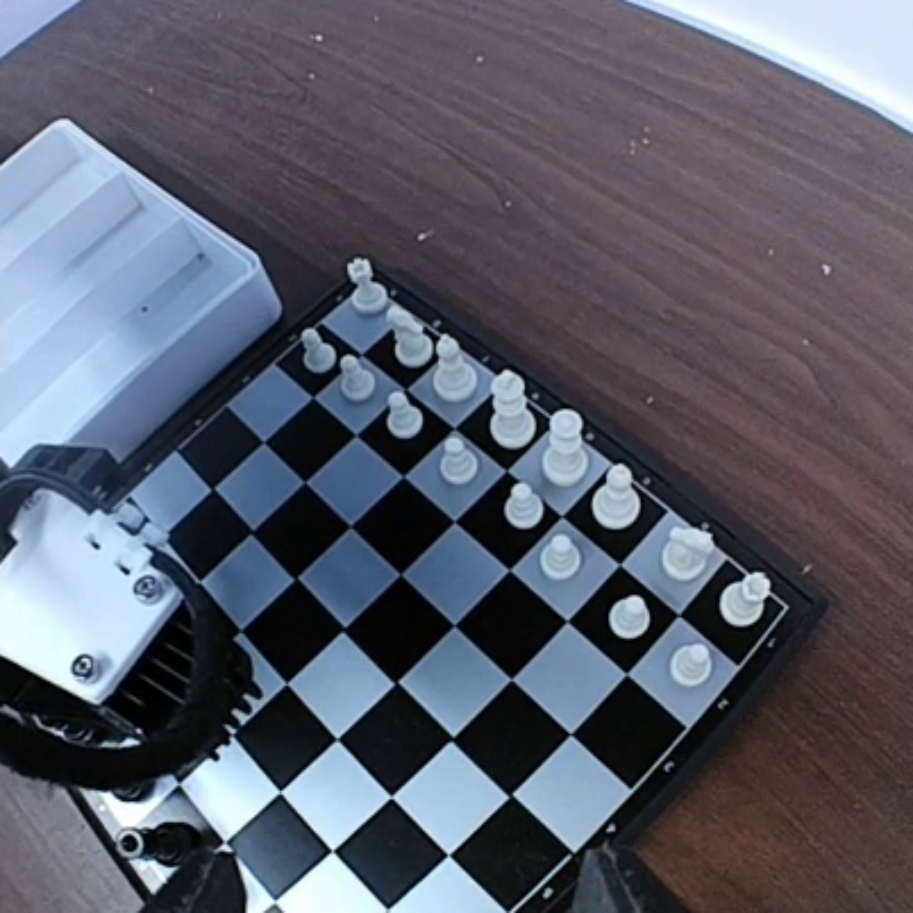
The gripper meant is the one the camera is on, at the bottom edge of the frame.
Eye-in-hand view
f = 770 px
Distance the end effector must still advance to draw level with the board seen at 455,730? Still 15.9 cm.
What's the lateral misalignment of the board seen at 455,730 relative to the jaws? 2.0 cm right, approximately.
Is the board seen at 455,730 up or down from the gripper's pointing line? The gripper should go down.
